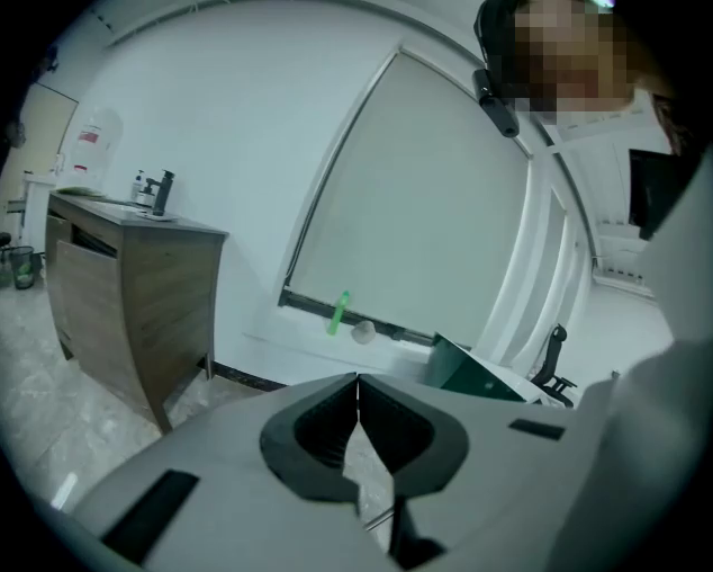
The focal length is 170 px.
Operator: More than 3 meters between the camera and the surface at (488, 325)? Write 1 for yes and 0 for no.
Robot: 0
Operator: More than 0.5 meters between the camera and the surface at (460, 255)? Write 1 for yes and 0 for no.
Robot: 1
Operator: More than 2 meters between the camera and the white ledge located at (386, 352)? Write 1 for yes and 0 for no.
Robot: 0
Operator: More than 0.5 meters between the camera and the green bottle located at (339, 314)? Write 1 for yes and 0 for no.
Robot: 1
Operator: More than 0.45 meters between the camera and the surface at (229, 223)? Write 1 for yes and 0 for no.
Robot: 1
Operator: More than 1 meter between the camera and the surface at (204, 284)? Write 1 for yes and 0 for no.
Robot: 0
